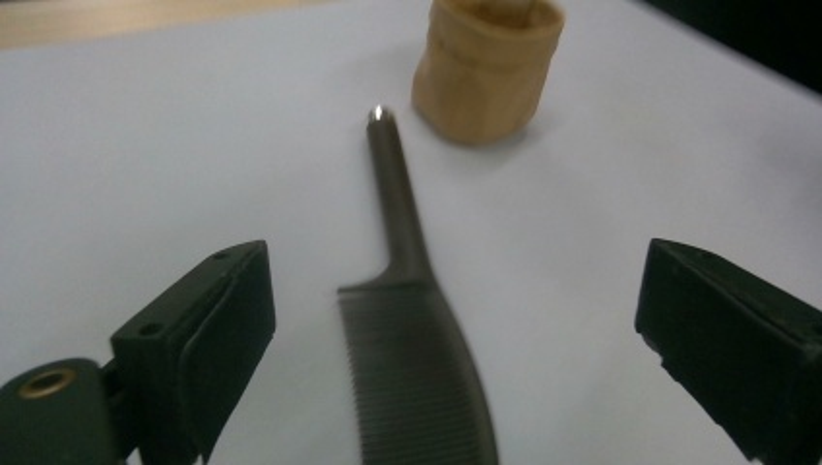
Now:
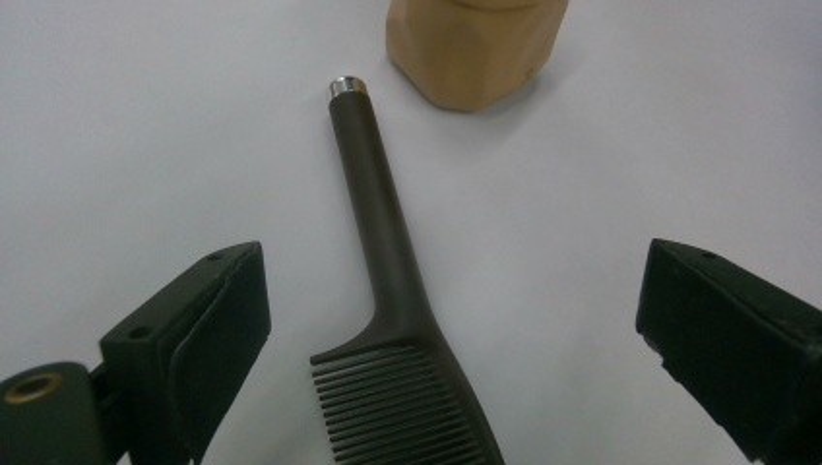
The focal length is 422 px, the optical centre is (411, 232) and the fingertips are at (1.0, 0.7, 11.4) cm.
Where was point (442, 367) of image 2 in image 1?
[440, 309]
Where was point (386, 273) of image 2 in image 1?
[401, 237]
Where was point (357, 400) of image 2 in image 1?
[372, 324]
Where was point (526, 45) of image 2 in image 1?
[514, 98]
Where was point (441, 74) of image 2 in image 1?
[451, 113]
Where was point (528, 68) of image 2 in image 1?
[517, 118]
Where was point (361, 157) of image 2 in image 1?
[388, 162]
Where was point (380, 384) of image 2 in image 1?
[390, 314]
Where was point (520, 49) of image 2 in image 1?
[510, 100]
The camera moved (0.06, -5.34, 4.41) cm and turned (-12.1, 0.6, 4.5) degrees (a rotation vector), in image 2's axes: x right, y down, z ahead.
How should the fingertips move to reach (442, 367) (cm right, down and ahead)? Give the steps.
Match in image 1: (440, 309)
Lens distortion: small
Without the rotation = (440, 309) rotated by (12.1, -0.6, -4.5) degrees = (438, 217)
Parallax in y = 217 - 367 = -150 px
Pixels from centre = 217 - 232 = -15 px
Depth = (focal length · move down - pixels from centre · move ahead) / parallax = (422 · (-5.34) - (-15) · 4.41) / (-150) = (-2253.48 - (-66.15)) / (-150) = -2187.33 / (-150) = 14.6 cm
Right of the camera = (x - centre x) · depth / focal length = (442 - 411) · 14.6 / 422 = 1.1 cm
Down from the camera = (y - centre y) · depth / focal length = (367 - 232) · 14.6 / 422 = 4.7 cm
From the fingertips = (right, down, depth) - fingertips = (1.1, 4.7, 14.6) - (1.0, 0.7, 11.4) = (0.1, 4.0, 3.2) cm
If I closed now, would that point be between the fingertips? no
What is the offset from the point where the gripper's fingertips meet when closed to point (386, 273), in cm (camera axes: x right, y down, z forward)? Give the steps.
Match in image 1: (401, 237)
Lens distortion: small
Without the rotation = (401, 237) rotated by (12.1, -0.6, -4.5) degrees = (393, 148)
Parallax in y = 148 - 273 = -125 px
Pixels from centre = 148 - 232 = -84 px
Depth = (focal length · move down - pixels from centre · move ahead) / parallax = (422 · (-5.34) - (-84) · 4.41) / (-125) = (-2253.48 - (-370.44)) / (-125) = -1883.04 / (-125) = 15.1 cm
Right of the camera = (x - centre x) · depth / focal length = (386 - 411) · 15.1 / 422 = -0.9 cm
Down from the camera = (y - centre y) · depth / focal length = (273 - 232) · 15.1 / 422 = 1.5 cm
From the fingertips = (right, down, depth) - fingertips = (-0.9, 1.5, 15.1) - (1.0, 0.7, 11.4) = (-1.9, 0.8, 3.7) cm
If I closed now, would that point be between the fingertips? no
